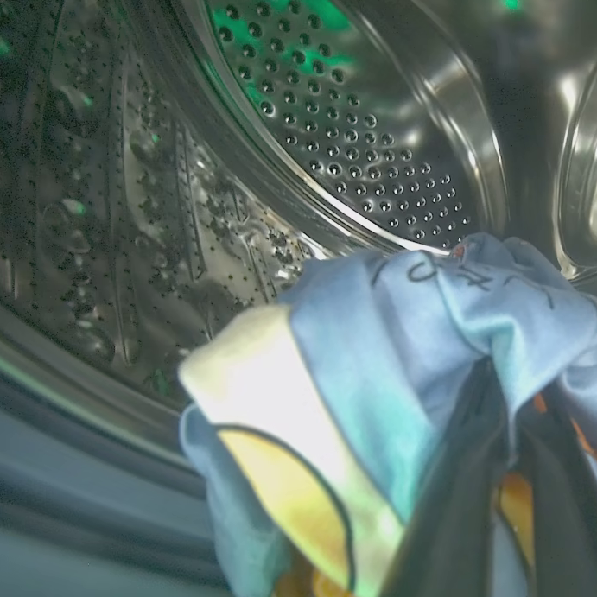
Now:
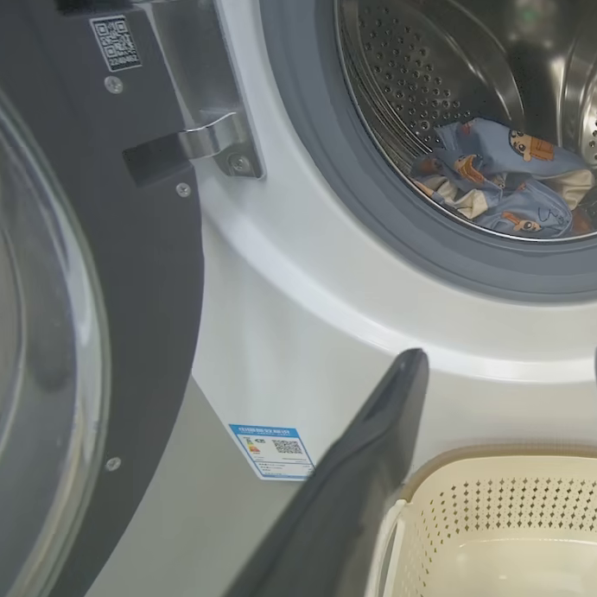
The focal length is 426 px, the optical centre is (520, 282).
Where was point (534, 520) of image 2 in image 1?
out of view
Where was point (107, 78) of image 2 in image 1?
out of view
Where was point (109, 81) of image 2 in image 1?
out of view
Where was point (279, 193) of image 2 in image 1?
out of view
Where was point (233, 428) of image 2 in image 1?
out of view
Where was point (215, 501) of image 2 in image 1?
out of view
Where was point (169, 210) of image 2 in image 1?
out of view
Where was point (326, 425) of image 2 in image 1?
out of view
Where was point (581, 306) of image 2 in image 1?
out of view
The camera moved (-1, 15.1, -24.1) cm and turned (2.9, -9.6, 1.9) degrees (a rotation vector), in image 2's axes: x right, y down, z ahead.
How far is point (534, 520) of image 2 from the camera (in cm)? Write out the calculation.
Match in image 1: out of view, so can't triangulate
Depth: about 46.0 cm
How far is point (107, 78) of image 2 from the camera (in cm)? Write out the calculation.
Match in image 1: out of view, so can't triangulate
Depth: about 17.1 cm
